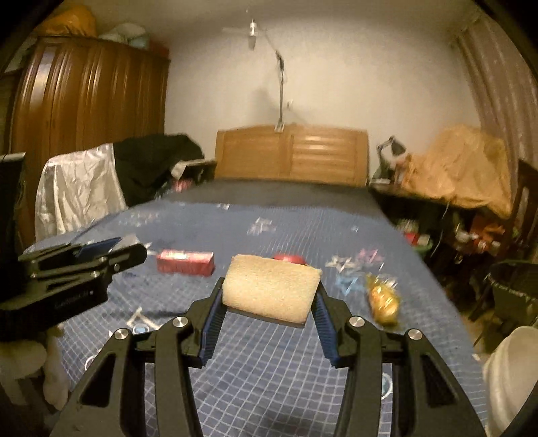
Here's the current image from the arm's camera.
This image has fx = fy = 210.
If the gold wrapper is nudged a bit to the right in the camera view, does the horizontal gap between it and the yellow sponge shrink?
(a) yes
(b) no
b
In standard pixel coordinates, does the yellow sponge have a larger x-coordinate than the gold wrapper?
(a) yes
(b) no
b
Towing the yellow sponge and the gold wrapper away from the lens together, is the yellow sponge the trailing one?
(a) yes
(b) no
a
